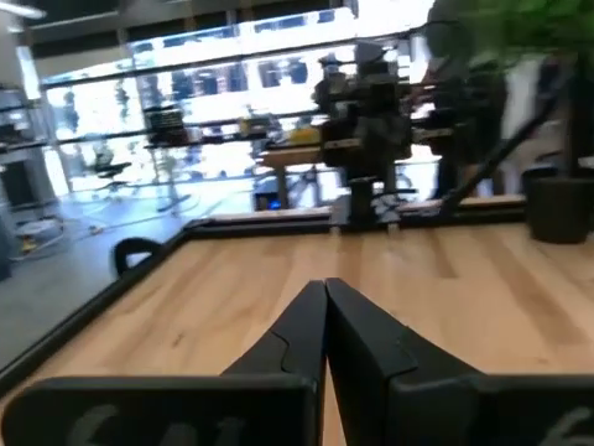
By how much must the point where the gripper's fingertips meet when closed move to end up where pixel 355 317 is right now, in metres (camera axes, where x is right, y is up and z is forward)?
(0.005, 0.001, -0.029)

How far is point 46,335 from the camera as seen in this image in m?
0.48

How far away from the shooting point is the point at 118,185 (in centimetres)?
469.5

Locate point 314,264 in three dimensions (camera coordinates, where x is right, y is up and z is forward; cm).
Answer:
(2.8, -6.6, 64.0)

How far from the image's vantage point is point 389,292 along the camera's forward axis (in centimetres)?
52.4

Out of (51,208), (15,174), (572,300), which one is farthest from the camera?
(51,208)

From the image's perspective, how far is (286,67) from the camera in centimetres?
415.4

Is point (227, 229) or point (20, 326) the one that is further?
point (20, 326)

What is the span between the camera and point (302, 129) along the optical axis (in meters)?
2.21

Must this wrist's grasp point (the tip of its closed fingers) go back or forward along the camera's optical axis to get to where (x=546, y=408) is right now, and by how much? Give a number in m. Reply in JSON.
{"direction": "back", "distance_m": 0.074}

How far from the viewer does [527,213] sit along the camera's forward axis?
0.65 metres

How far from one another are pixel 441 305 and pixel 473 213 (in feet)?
1.08

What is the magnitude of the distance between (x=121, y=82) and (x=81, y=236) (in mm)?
1768

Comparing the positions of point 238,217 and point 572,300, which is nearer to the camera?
point 572,300

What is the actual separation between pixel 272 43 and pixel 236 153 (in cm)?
118.2

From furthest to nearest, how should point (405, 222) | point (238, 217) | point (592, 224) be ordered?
point (238, 217)
point (405, 222)
point (592, 224)

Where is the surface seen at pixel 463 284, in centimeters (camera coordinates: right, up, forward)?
(21.6, -8.0, 52.6)

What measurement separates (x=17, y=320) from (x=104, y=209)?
7.922ft

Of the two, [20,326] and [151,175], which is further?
[151,175]

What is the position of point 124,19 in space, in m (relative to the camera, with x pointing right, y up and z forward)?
(-1.870, 2.203, 4.268)

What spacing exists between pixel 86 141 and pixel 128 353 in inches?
190.99

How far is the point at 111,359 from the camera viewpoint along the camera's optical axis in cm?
44.0

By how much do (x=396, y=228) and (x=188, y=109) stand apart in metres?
4.11

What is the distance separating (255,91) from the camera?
13.993 ft

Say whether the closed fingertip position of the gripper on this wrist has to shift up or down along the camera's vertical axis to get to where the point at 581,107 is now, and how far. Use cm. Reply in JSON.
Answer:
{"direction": "up", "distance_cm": 19.4}

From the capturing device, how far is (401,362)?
62 mm

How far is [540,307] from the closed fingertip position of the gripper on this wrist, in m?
0.44
